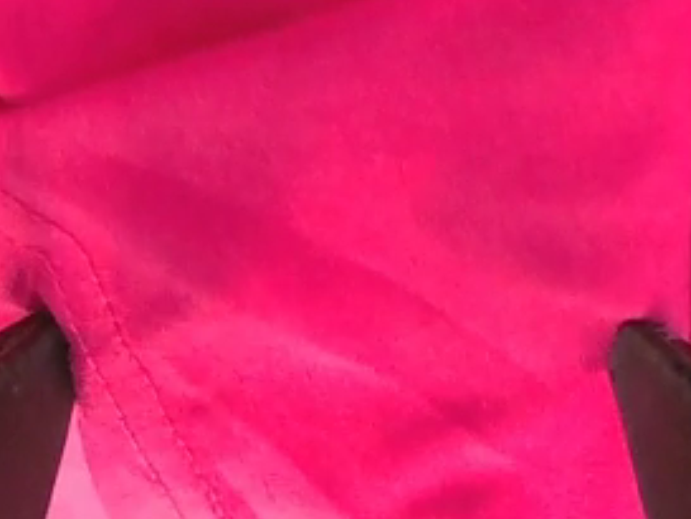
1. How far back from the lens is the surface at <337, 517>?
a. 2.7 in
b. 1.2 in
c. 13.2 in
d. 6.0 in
d. 6.0 in
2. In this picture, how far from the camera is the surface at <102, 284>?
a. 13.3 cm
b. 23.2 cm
a. 13.3 cm
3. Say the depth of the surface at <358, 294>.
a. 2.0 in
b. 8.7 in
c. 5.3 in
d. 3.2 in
c. 5.3 in
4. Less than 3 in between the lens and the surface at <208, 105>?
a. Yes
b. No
b. No
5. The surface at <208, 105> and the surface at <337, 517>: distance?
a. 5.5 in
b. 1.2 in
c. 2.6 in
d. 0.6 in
c. 2.6 in
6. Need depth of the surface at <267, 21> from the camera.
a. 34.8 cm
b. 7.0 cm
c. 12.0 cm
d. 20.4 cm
c. 12.0 cm
